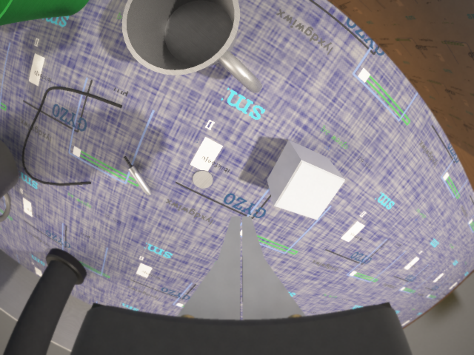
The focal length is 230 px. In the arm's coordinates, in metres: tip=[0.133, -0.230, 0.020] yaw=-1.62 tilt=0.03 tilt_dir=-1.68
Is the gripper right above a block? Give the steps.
Block: at (304, 181)
Where the gripper would land: (237, 148)
Error right in the image ≈ 0.058 m
Error up in the image ≈ -0.010 m
Image right, in the arm's axes = (cos(yaw), sin(yaw)) = (cos(-1.62), sin(-1.62)) = (-0.049, -0.999)
Image up, in the arm's axes = (-sin(yaw), cos(yaw)) = (0.999, -0.049)
Move = error right × image right + error up × image up = 0.058 × (-0.049, -0.999) + (-0.010) × (0.999, -0.049) = (-0.013, -0.057) m
Goal = tip + move = (0.133, -0.230) + (-0.013, -0.057) = (0.120, -0.287) m
Distance to move = √((-0.013)² + (-0.057)²) = 0.058 m
Lined up (within 0.02 m)? 0.058 ≥ 0.02, so no
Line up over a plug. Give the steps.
Plug: at (138, 177)
Where the gripper would land: (237, 148)
Error right in the image ≈ -0.111 m
Error up in the image ≈ -0.026 m
Image right, in the arm's axes = (cos(yaw), sin(yaw)) = (cos(-1.62), sin(-1.62)) = (-0.049, -0.999)
Image up, in the arm's axes = (-sin(yaw), cos(yaw)) = (0.999, -0.049)
Move = error right × image right + error up × image up = -0.111 × (-0.049, -0.999) + (-0.026) × (0.999, -0.049) = (-0.021, 0.112) m
Goal = tip + move = (0.133, -0.230) + (-0.021, 0.112) = (0.112, -0.118) m
Distance to move = √((-0.021)² + 0.112²) = 0.114 m
Lined up already (within 0.02 m)? 0.114 ≥ 0.02, so no
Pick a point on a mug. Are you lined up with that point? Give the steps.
Mug: at (185, 36)
Where the gripper would land: (237, 148)
Error right in the image ≈ -0.045 m
Error up in the image ≈ 0.115 m
Image right, in the arm's axes = (cos(yaw), sin(yaw)) = (cos(-1.62), sin(-1.62)) = (-0.049, -0.999)
Image up, in the arm's axes = (-sin(yaw), cos(yaw)) = (0.999, -0.049)
Move = error right × image right + error up × image up = -0.045 × (-0.049, -0.999) + 0.115 × (0.999, -0.049) = (0.117, 0.039) m
Goal = tip + move = (0.133, -0.230) + (0.117, 0.039) = (0.250, -0.191) m
Distance to move = √(0.117² + 0.039²) = 0.123 m
Lined up (within 0.02 m)? 0.123 ≥ 0.02, so no
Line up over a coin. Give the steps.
Coin: at (202, 179)
Where the gripper would land: (237, 148)
Error right in the image ≈ -0.039 m
Error up in the image ≈ -0.034 m
Image right, in the arm's axes = (cos(yaw), sin(yaw)) = (cos(-1.62), sin(-1.62)) = (-0.049, -0.999)
Image up, in the arm's axes = (-sin(yaw), cos(yaw)) = (0.999, -0.049)
Move = error right × image right + error up × image up = -0.039 × (-0.049, -0.999) + (-0.034) × (0.999, -0.049) = (-0.032, 0.041) m
Goal = tip + move = (0.133, -0.230) + (-0.032, 0.041) = (0.101, -0.189) m
Distance to move = √((-0.032)² + 0.041²) = 0.052 m
Lined up already (within 0.02 m)? 0.052 ≥ 0.02, so no
